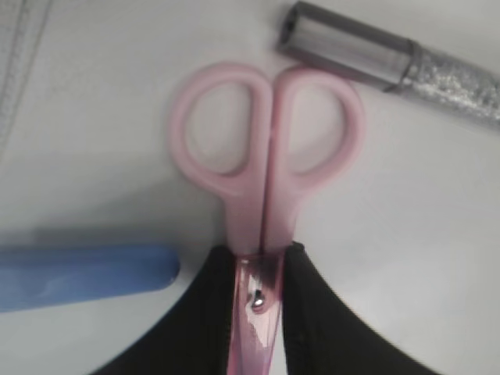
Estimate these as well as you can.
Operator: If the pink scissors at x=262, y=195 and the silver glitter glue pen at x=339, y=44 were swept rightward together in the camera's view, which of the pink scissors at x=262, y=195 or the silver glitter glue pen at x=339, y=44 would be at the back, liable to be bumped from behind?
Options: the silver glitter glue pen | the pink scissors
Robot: the pink scissors
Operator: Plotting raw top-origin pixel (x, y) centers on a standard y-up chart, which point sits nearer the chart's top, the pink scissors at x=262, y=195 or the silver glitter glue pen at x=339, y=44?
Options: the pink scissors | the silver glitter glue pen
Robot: the pink scissors
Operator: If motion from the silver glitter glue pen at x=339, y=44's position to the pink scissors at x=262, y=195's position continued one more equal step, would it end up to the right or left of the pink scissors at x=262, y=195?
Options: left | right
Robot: left
